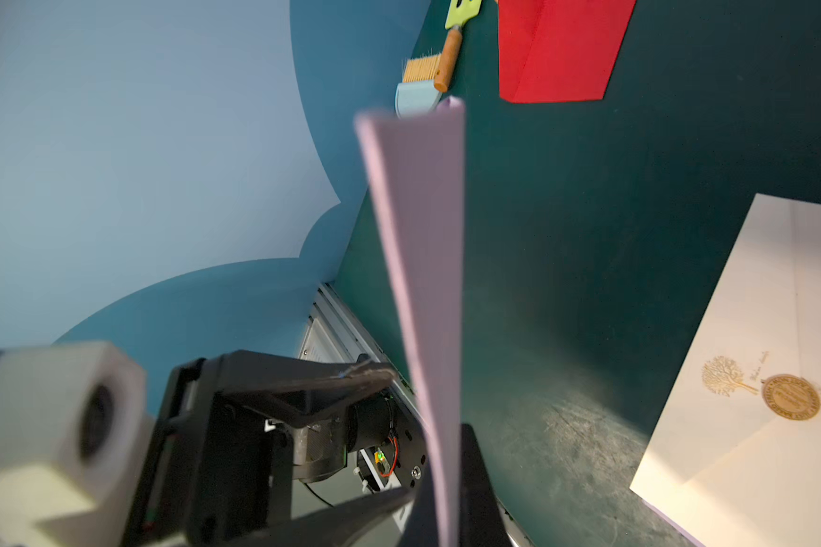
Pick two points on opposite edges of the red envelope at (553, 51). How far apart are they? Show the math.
Real size ≈ 13.8 cm
Endpoints: (499, 51), (618, 51)
Size in the image = 618 - 499 = 119 px
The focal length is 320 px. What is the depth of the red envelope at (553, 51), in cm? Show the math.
Depth = focal length × real size / size in the image = 320 × 13.8 / 119 = 37.1 cm
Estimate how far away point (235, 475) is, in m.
0.138
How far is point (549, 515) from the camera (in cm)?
29.0
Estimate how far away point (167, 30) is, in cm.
40.0
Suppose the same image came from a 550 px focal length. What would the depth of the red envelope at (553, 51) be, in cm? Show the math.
Depth = focal length × real size / size in the image = 550 × 13.8 / 119 = 63.8 cm
